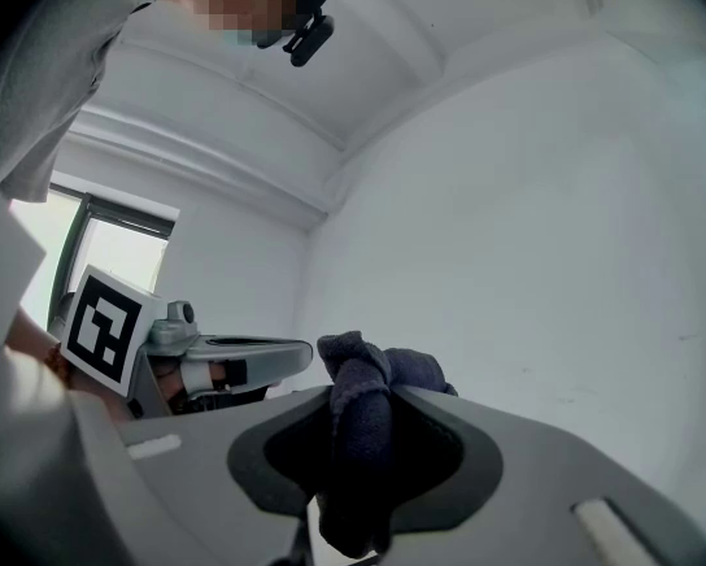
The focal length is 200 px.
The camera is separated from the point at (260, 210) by 63 inches.
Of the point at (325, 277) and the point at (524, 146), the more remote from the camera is the point at (325, 277).
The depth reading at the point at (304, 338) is 57 inches.
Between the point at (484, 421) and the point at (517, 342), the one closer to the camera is the point at (484, 421).
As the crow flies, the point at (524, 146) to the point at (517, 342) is 29 inches.
